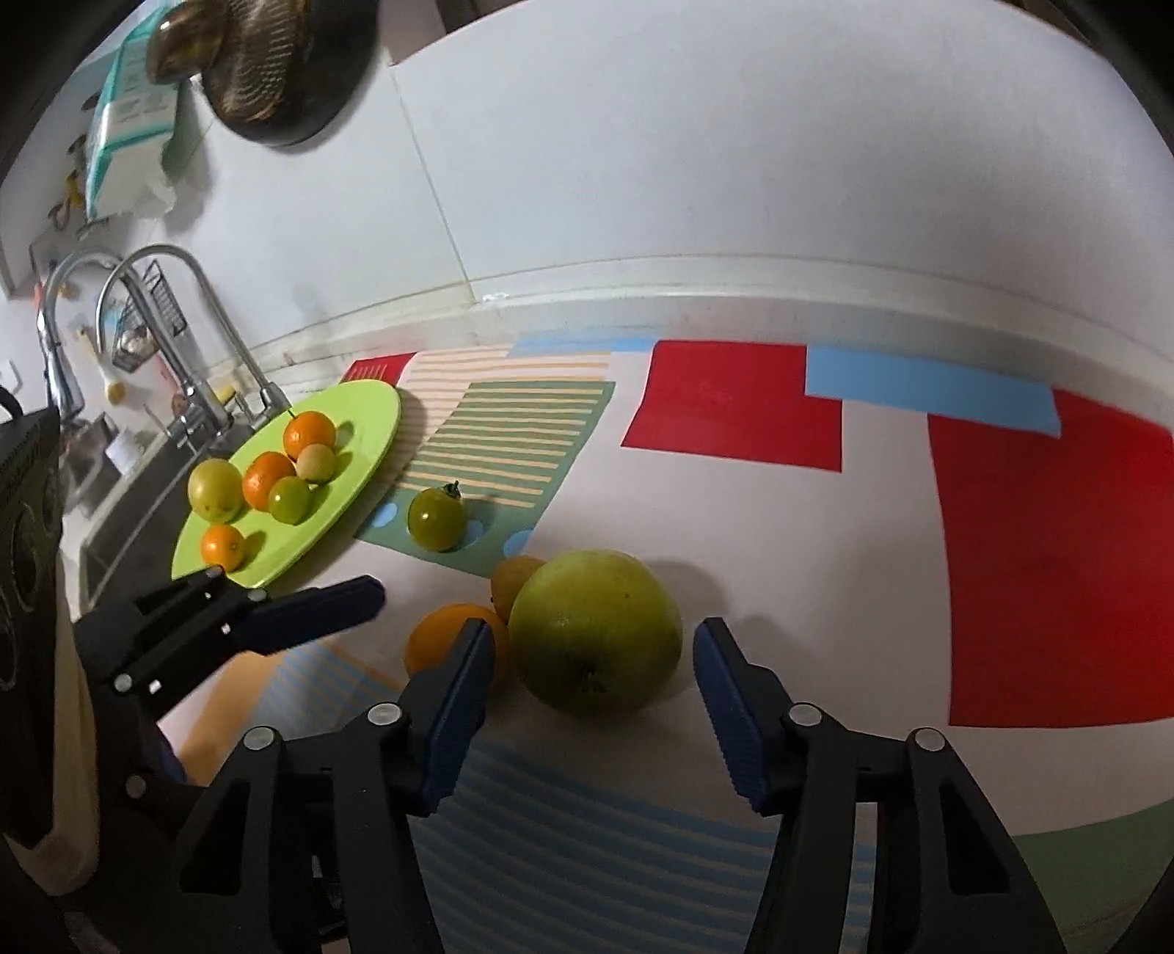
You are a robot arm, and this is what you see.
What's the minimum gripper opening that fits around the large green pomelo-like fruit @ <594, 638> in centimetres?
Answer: ~4.5 centimeters.
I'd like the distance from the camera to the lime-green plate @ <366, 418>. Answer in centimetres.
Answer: ~28.2 centimeters.
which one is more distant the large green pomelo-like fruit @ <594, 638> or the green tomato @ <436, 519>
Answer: The green tomato.
